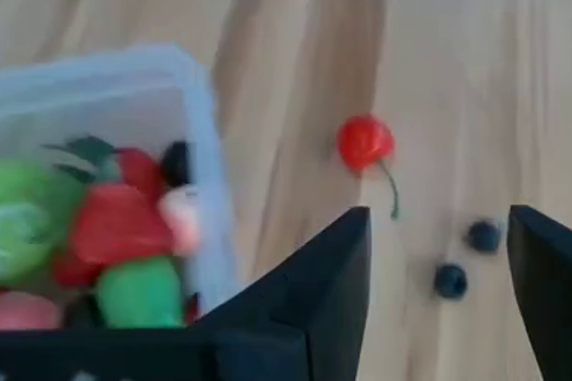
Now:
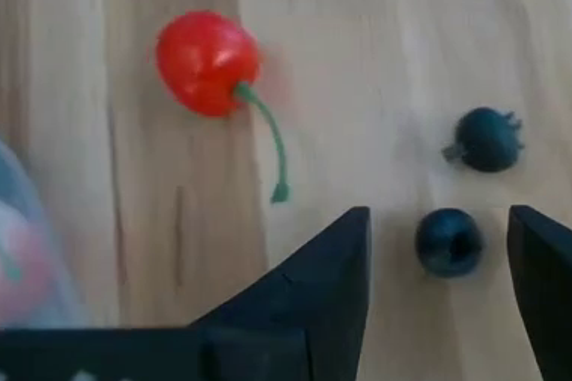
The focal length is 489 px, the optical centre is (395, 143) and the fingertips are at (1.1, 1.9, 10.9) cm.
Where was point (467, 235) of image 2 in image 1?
[464, 281]
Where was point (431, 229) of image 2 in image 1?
[445, 272]
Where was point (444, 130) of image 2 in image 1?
[464, 224]
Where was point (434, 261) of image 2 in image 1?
[444, 289]
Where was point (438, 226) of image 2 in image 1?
[449, 272]
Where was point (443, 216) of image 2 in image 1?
[453, 268]
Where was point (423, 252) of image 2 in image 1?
[438, 282]
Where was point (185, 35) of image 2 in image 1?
[361, 126]
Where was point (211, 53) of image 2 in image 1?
[372, 139]
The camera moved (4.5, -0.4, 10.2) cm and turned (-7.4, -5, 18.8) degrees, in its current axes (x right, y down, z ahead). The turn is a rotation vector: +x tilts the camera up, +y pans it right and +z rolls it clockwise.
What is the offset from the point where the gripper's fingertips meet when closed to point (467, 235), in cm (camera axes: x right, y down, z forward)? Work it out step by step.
Same point in image 1: (464, 281)
Lens distortion: small
With the camera's turn undone = (464, 281) rotated by (7.4, 5, -18.8) degrees = (536, 182)
Disparity in x = 536 - 467 = 69 px
Pixels from centre = 536 - 395 = 141 px
Depth = (focal length * move right - pixels from centre * move ahead) / disparity = (489 * 4.5 - 141 * 10.2) / 69 = (2200.5 - 1438.2) / 69 = 762.3 / 69 = 11.0 cm
Right of the camera = (x - centre x) * depth / focal length = (467 - 395) * 11.0 / 489 = 1.6 cm
Down from the camera = (y - centre y) * depth / focal length = (235 - 143) * 11.0 / 489 = 2.1 cm
From the fingertips = (right, down, depth) - fingertips = (1.6, 2.1, 11.0) - (1.1, 1.9, 10.9) = (0.5, 0.2, 0.1) cm
Between the fingers? yes
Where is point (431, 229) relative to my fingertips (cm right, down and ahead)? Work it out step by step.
Same point in image 1: (445, 272)
Lens distortion: small
With the camera's turn undone = (445, 272) rotated by (7.4, 5, -18.8) degrees = (515, 179)
Disparity in x = 515 - 431 = 84 px
Pixels from centre = 515 - 395 = 120 px
Depth = (focal length * move right - pixels from centre * move ahead) / disparity = (489 * 4.5 - 120 * 10.2) / 84 = (2200.5 - 1224) / 84 = 976.5 / 84 = 11.6 cm
Right of the camera = (x - centre x) * depth / focal length = (431 - 395) * 11.6 / 489 = 0.9 cm
Down from the camera = (y - centre y) * depth / focal length = (229 - 143) * 11.6 / 489 = 2.0 cm
From the fingertips = (right, down, depth) - fingertips = (0.9, 2.0, 11.6) - (1.1, 1.9, 10.9) = (-0.2, 0.1, 0.7) cm
Between the fingers? maybe
